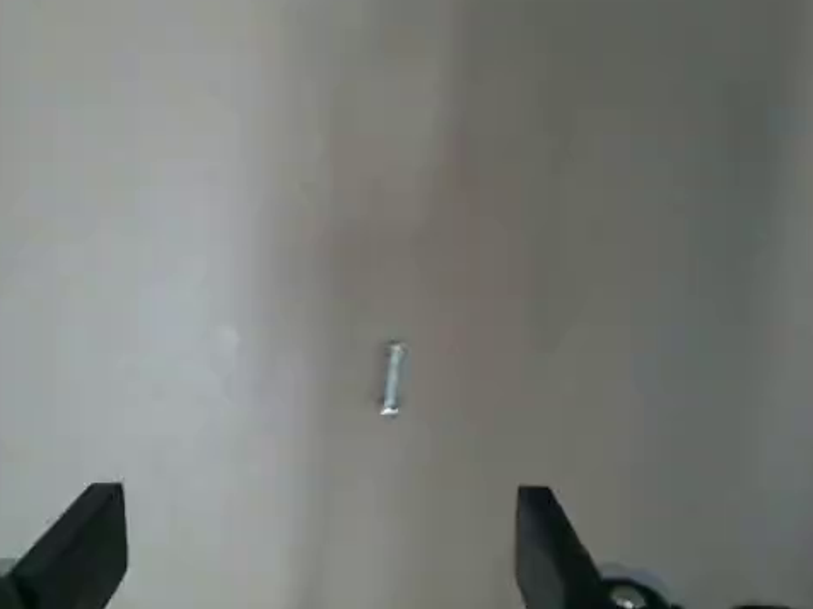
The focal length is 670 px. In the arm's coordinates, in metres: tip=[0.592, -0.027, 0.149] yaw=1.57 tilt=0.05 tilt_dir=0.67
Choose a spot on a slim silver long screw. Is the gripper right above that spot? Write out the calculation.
Slim silver long screw: pixel (395, 379)
Going straight down, the gripper lands at: (338, 335)
Gap right in the picture ≈ 0.027 m
Gap up in the picture ≈ -0.022 m
Picture right, in the arm's axes = (cos(yaw), sin(yaw)) = (cos(1.57), sin(1.57)) = (0.001, 1.000)
Picture up, in the arm's axes = (-sin(yaw), cos(yaw)) = (-1.000, 0.001)
Move = gap right × picture right + gap up × picture up = 0.027 × (0.001, 1.000) + (-0.022) × (-1.000, 0.001) = (0.022, 0.027) m
Goal = tip + move = (0.592, -0.027) + (0.022, 0.027) = (0.614, 0.000) m
Distance to move = √(0.022² + 0.027²) = 0.035 m
Lined up (within 0.02 m)? 0.035 ≥ 0.02, so no
